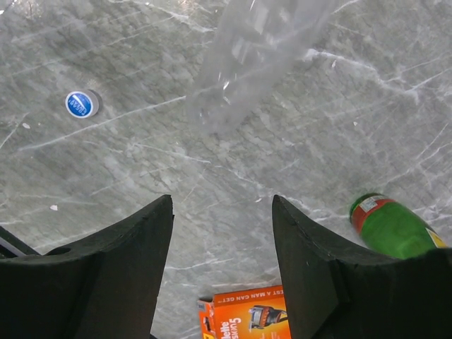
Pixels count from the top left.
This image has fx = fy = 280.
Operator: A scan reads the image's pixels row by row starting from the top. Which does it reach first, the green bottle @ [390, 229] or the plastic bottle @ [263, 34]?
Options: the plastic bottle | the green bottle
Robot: the plastic bottle
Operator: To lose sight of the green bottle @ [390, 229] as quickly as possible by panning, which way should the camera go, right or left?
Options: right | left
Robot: left
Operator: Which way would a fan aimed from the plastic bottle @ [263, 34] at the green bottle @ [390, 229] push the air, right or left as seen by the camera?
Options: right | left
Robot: right
